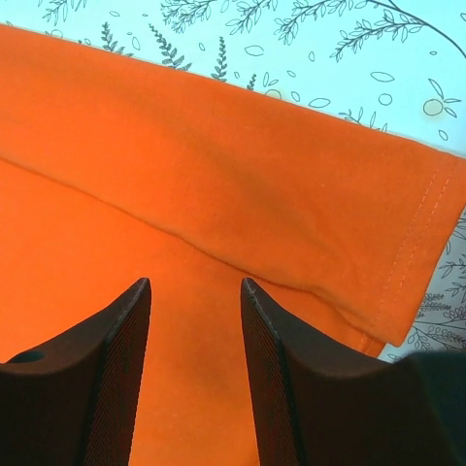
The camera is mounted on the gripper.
Distance from the fingertips to the orange cloth seen at (x=60, y=170): 14cm.
